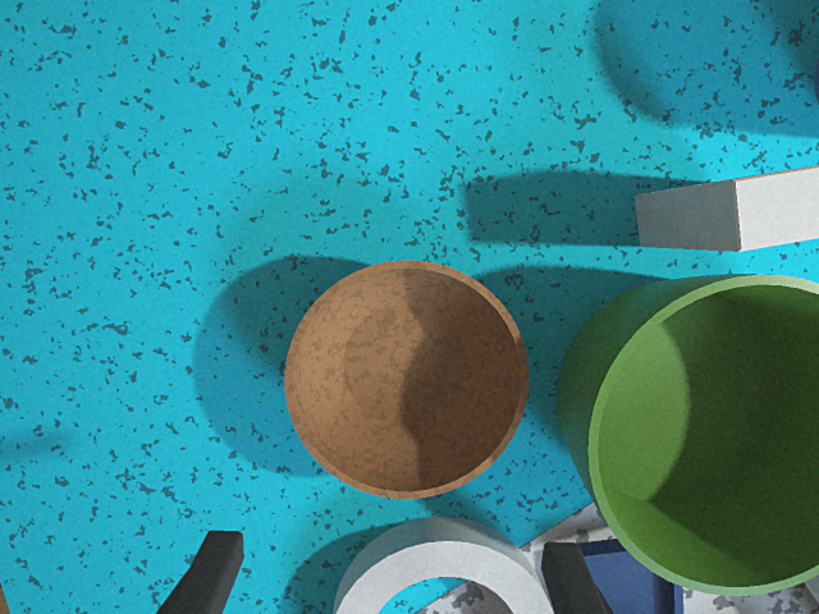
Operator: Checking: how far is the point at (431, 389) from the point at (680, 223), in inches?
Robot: 5.3
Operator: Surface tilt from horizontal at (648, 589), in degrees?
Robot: 0
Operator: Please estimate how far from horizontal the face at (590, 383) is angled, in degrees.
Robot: 86
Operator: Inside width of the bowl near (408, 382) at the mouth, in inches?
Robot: 3.9
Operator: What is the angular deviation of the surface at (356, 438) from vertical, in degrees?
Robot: 41
